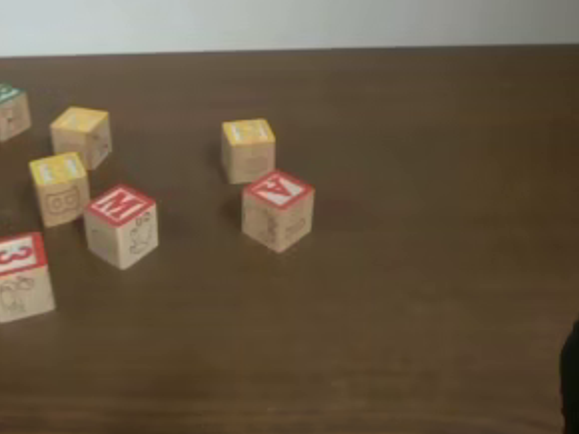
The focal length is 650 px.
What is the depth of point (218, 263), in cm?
36.6
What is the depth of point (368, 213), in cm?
40.2
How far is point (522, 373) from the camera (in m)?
0.295
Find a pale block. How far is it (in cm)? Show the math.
Location: (120, 217)
Edges: (120, 187), (120, 269)
Apparent size = 269 - 187 = 82 px
True size ≈ 4.6 cm
Depth = focal length × true size / apparent size = 650 × 4.6 / 82 = 36.5 cm
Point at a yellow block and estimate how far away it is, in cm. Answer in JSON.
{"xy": [54, 169], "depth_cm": 39.7}
